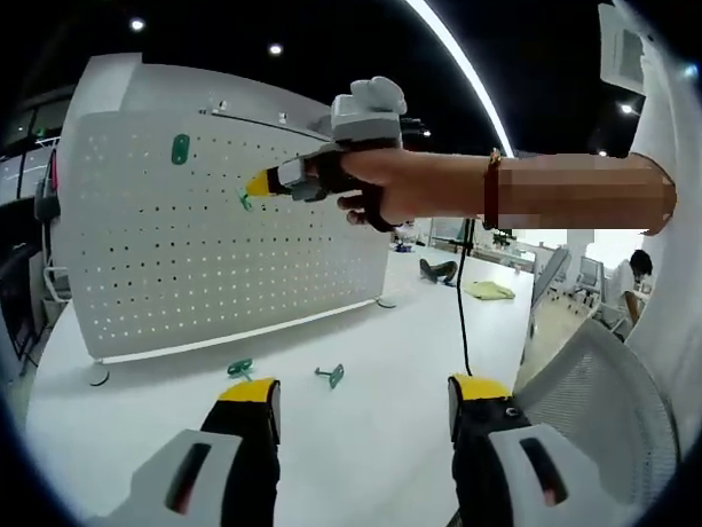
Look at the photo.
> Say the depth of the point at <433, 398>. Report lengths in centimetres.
30.1 cm
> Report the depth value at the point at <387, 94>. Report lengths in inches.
7.3 in
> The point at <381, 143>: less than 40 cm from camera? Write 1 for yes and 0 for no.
1
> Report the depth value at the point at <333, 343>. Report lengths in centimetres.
43.9 cm
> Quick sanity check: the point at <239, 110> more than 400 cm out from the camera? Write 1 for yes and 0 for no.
0
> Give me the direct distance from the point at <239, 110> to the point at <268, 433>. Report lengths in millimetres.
3081 mm
